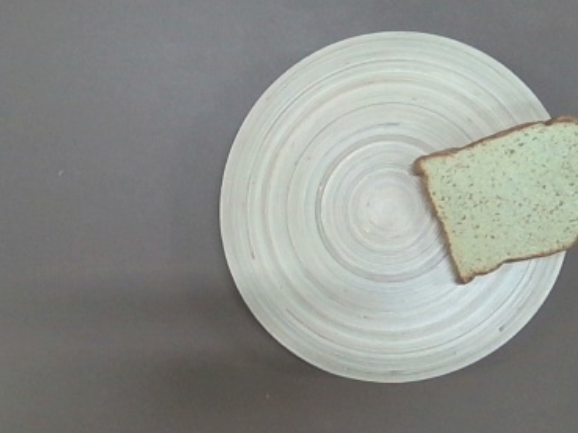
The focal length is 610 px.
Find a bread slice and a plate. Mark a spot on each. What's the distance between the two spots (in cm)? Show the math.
Bread slice: pixel (523, 192), depth ≈ 50.0 cm
Plate: pixel (340, 262), depth ≈ 54.5 cm
Offset in the image plane ≈ 15.8 cm
Depth offset = 54.5 − 50.0 = 4.5 cm
Straight-line distance = √(offset in the image plane² + depth offset²) = √(15.8² + 4.5²) = 16.4 cm
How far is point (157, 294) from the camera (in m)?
0.56
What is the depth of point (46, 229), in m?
0.55
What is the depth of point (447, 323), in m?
0.54
